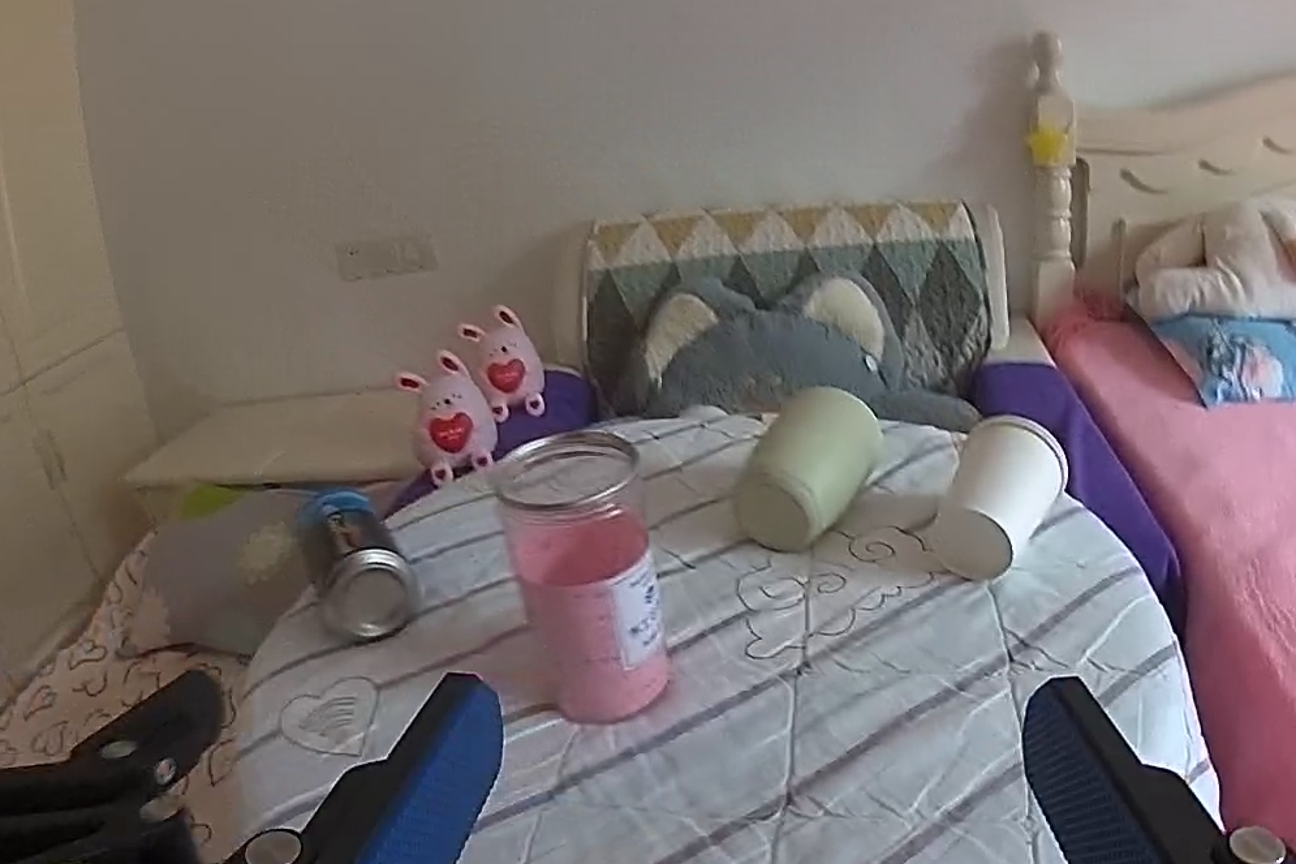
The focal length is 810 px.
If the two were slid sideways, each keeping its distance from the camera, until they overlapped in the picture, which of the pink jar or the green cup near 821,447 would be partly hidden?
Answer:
The green cup.
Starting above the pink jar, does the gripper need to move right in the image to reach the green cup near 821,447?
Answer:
Yes.
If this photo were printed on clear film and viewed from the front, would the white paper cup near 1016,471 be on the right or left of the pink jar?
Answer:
Right.
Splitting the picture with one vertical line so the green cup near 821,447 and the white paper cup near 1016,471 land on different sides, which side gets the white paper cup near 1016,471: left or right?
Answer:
Right.
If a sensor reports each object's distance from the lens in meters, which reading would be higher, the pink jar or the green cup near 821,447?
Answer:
The green cup.
